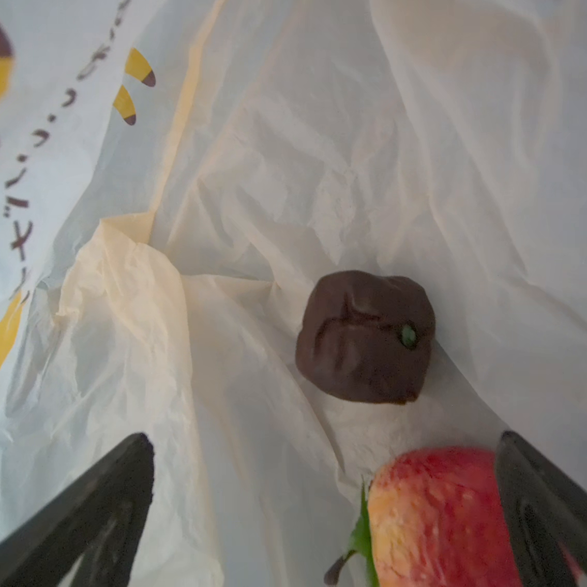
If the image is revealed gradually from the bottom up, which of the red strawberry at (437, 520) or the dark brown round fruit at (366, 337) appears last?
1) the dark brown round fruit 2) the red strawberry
1
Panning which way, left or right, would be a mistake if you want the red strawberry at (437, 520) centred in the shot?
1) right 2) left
2
